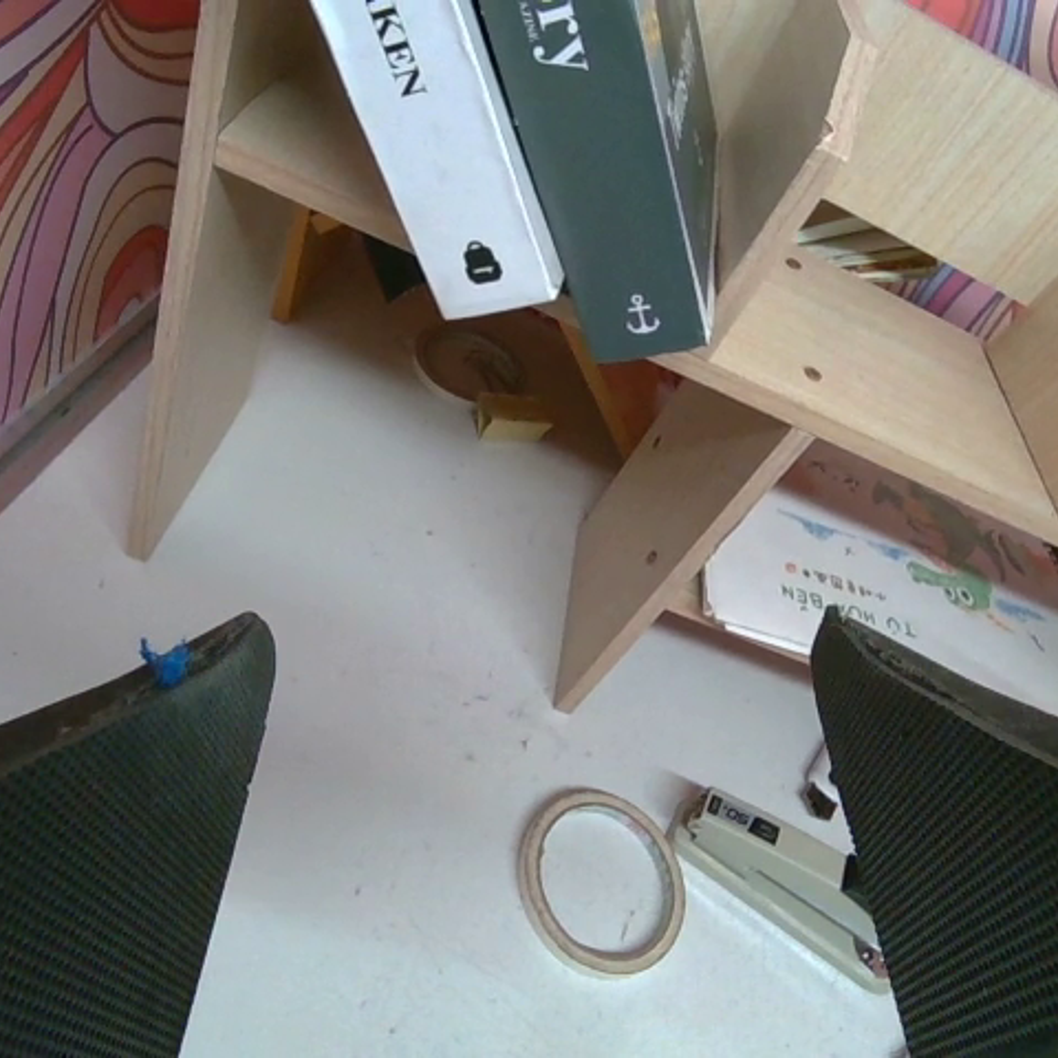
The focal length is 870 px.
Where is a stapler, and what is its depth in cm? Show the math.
Position in the image: (787, 876)
Endpoints: (770, 921), (823, 845)
Size in the image = sqrt((823 - 770)^2 + (921 - 845)^2) = 93 px
Actual size: about 5.3 cm
Distance = focal length * actual size / size in the image = 870 * 5.3 / 93 = 49.6 cm
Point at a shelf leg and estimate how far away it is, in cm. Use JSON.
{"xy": [715, 452], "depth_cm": 41.5}
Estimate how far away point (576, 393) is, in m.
0.717
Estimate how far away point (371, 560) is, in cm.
52.5
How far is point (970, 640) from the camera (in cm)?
47.8
